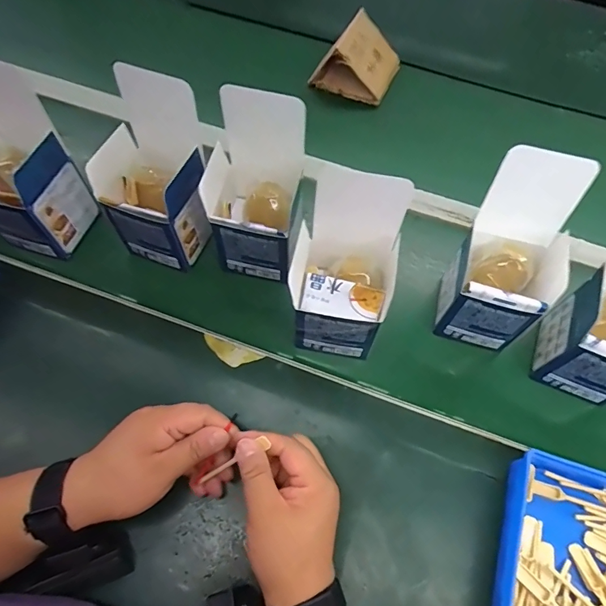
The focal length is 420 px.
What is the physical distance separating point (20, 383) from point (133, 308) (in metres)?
0.15

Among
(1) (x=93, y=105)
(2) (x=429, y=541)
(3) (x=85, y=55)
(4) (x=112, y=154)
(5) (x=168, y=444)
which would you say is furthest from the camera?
(3) (x=85, y=55)

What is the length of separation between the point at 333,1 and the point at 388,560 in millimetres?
1676

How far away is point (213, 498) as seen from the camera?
386mm

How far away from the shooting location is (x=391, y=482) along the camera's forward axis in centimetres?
39.5

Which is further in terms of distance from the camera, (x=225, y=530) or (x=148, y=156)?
(x=148, y=156)

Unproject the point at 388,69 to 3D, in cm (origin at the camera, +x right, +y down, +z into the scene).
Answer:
(13.5, -36.4, 66.4)

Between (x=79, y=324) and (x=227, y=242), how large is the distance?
7.32 inches

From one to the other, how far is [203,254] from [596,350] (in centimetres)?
41.3

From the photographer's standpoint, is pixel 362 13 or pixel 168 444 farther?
pixel 362 13

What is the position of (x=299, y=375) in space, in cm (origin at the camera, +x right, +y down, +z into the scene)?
(-0.3, 7.8, 44.1)

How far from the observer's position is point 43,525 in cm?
30.7

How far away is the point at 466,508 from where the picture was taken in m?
0.38

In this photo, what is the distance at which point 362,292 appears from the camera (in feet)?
1.31

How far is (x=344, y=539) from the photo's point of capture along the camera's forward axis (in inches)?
14.65

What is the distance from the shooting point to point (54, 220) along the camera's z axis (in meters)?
0.46

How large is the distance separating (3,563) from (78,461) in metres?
0.09

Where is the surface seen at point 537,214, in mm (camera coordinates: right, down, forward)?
(227, -84, 398)

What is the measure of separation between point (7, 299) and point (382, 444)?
0.42 m

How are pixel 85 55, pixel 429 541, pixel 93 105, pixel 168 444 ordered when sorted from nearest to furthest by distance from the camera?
pixel 168 444 < pixel 429 541 < pixel 93 105 < pixel 85 55

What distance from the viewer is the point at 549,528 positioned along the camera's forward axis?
0.37 m

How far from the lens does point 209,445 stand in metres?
0.35

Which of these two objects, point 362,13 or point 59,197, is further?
point 362,13
